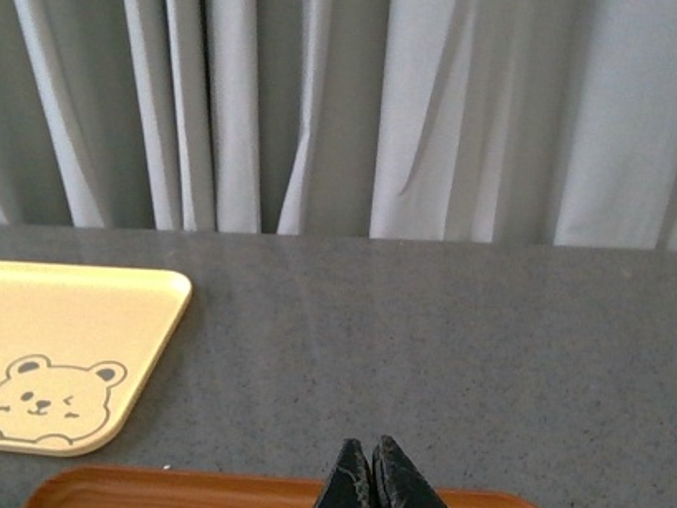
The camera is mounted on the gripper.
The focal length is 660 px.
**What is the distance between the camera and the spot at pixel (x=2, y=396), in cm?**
About 47 cm from the camera.

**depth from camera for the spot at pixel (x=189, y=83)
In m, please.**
About 0.61 m.

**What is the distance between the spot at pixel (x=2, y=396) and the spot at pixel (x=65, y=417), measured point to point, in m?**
roughly 0.06 m

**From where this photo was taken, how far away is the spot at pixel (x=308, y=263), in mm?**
633 mm, roughly.

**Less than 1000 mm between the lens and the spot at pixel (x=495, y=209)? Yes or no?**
Yes

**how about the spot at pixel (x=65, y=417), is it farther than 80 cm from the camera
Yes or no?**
No

